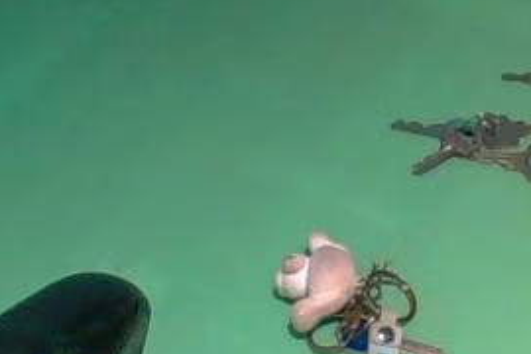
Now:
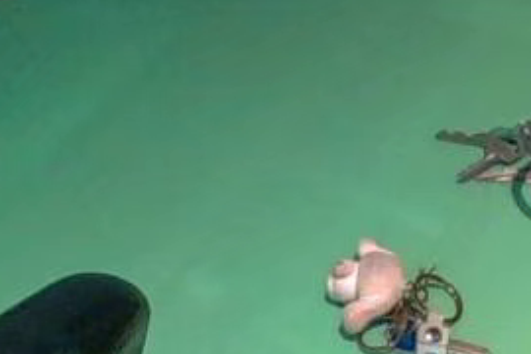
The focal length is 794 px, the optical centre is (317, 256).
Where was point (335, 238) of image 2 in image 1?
[285, 232]
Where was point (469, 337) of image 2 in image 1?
[422, 337]
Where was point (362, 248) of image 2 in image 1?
[314, 243]
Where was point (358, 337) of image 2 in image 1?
[308, 335]
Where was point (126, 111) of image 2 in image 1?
[68, 90]
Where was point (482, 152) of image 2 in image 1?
[439, 143]
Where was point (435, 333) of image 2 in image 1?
[388, 333]
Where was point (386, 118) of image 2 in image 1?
[341, 106]
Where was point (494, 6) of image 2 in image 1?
out of view
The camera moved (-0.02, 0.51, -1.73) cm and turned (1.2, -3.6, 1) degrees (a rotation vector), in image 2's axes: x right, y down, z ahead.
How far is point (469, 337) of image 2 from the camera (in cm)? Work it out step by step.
Match in image 1: (422, 337)
Lens distortion: small
Corrected for the turn = (422, 337) rotated by (-1.2, 3.6, -1) degrees = (475, 352)
Shift in y = 352 - 337 = 15 px
Pixels from centre = 352 - 256 = 96 px
Depth = (focal length × move down - pixels from centre × move ahead) / shift = (794 × 0.51 - 96 × (-1.73)) / 15 = (404.94 - (-166.08)) / 15 = 571.02 / 15 = 38.1 cm
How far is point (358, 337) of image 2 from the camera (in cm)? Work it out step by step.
Match in image 1: (308, 335)
Lens distortion: small
Corrected for the turn = (308, 335) rotated by (-1.2, 3.6, -1) degrees = (359, 352)
Shift in y = 352 - 337 = 15 px
Pixels from centre = 352 - 256 = 96 px
Depth = (focal length × move down - pixels from centre × move ahead) / shift = (794 × 0.51 - 96 × (-1.73)) / 15 = (404.94 - (-166.08)) / 15 = 571.02 / 15 = 38.1 cm
